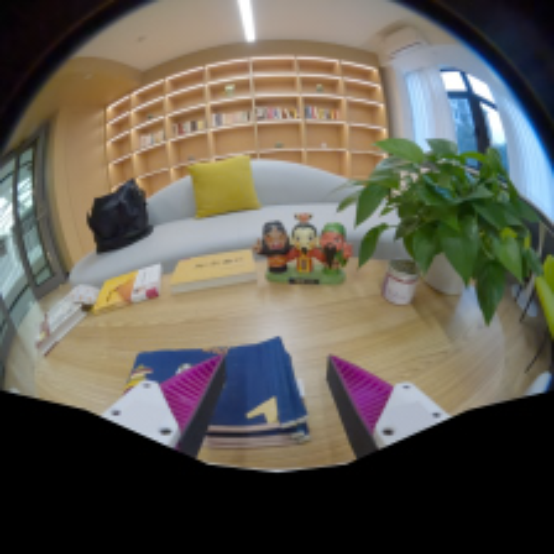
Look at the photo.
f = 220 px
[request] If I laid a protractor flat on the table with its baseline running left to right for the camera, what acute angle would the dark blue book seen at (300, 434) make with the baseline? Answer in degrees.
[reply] 7
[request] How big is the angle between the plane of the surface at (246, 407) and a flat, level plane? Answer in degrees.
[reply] 5
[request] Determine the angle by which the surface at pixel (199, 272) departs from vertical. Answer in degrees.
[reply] 88
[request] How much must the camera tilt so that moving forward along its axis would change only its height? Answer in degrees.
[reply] 59
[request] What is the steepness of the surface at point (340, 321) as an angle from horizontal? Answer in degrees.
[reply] 0
